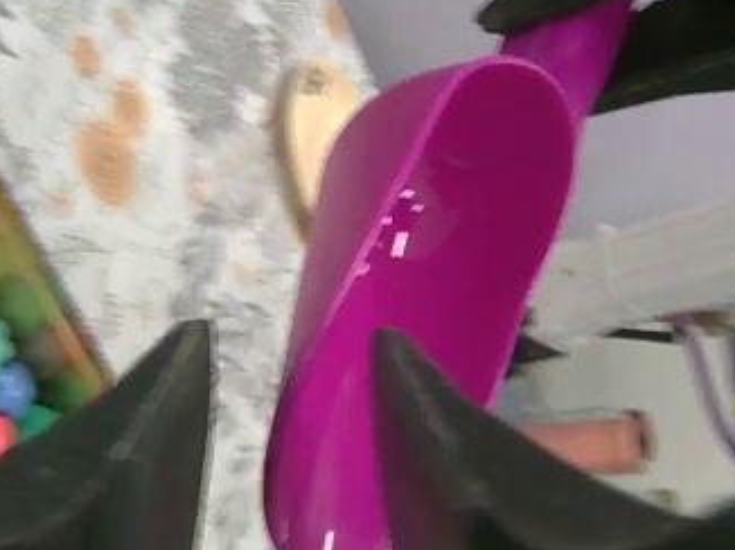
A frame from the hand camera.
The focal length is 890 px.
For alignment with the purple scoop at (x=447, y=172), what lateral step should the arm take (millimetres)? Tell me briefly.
Looks like 35mm right.
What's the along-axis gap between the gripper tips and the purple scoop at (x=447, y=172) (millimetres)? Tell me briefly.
Estimated 60mm.
